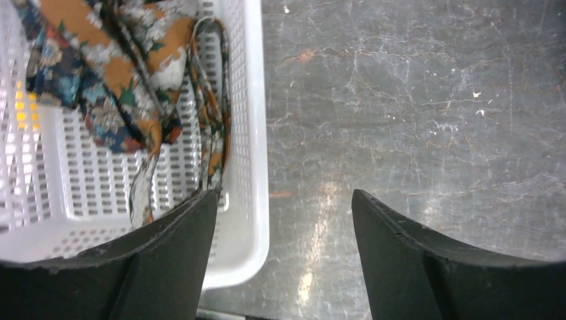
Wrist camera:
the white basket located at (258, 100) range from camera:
242 mm
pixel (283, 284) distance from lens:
369 mm
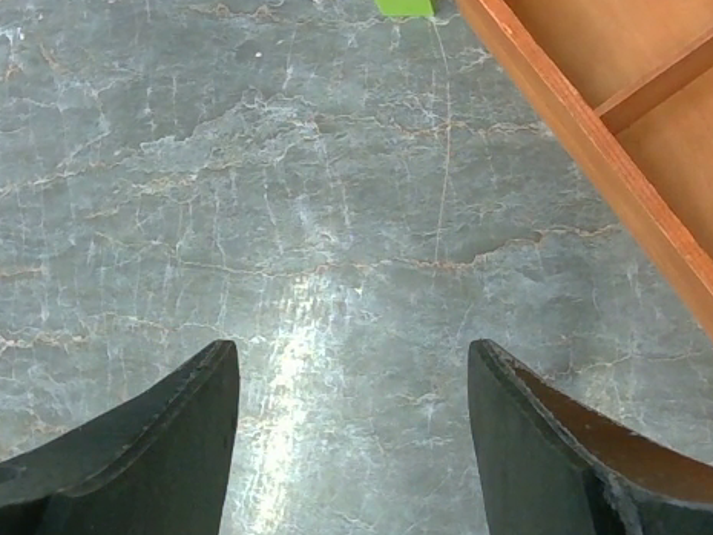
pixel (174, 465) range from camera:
96 mm
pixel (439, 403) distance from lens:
290 mm
